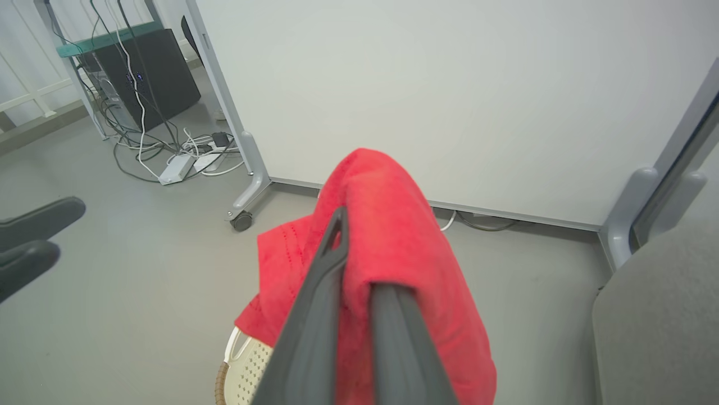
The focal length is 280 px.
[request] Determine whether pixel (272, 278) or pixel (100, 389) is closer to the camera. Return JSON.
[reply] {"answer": "pixel (272, 278)"}
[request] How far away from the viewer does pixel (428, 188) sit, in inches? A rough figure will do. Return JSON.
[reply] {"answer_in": 28}
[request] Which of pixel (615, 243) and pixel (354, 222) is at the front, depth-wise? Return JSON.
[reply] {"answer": "pixel (354, 222)"}
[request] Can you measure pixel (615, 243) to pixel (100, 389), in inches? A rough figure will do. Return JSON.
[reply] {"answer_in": 44}
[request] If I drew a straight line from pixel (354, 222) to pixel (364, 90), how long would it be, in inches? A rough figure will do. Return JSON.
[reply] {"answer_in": 23}
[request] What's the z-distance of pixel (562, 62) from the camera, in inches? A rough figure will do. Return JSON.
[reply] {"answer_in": 17}
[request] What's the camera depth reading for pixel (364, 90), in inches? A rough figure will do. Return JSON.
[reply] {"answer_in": 24}
